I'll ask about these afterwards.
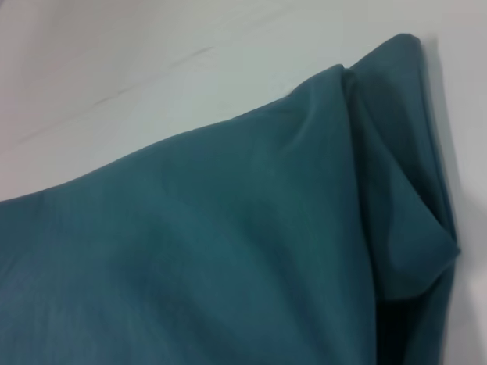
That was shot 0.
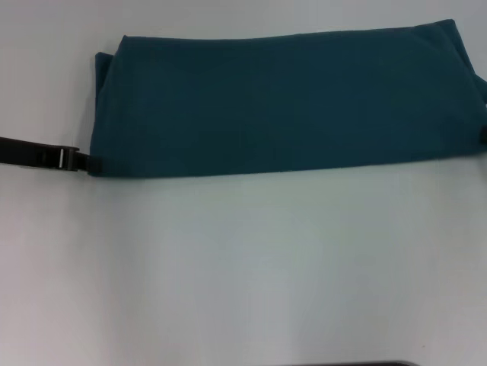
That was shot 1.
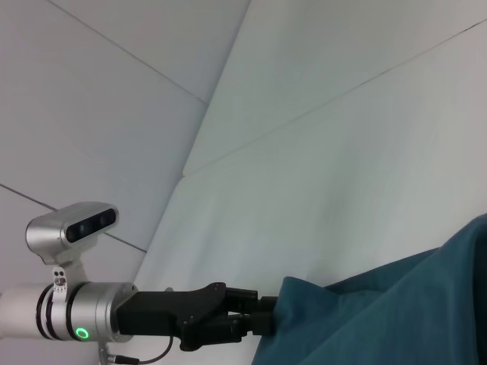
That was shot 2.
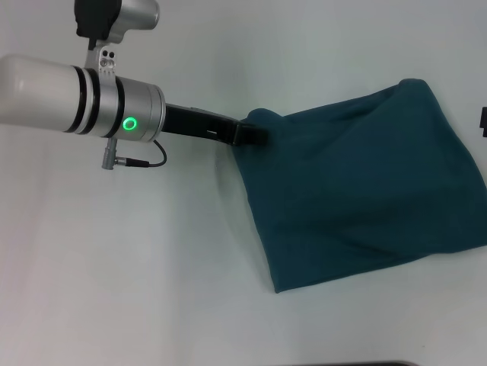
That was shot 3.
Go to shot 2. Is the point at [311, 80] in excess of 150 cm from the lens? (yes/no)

No.

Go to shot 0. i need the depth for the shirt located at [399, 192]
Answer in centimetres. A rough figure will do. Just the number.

24

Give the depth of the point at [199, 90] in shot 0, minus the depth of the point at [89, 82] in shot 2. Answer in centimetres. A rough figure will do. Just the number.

-57

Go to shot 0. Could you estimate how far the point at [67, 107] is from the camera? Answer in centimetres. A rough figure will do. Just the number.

57

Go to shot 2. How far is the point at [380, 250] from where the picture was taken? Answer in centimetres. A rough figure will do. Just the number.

42

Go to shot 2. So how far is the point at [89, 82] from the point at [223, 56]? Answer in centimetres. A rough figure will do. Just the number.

34

